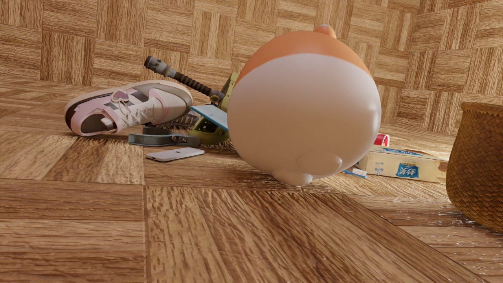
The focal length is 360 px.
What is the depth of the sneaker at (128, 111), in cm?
82.3
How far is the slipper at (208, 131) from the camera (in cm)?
96.0
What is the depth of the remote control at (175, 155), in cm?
73.5
